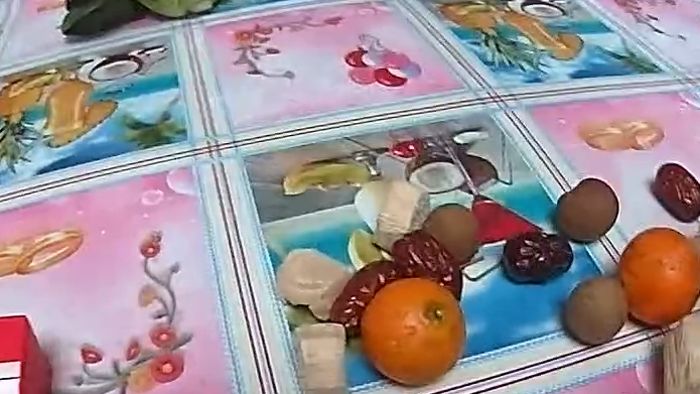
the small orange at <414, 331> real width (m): 0.031
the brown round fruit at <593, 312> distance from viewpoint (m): 0.184
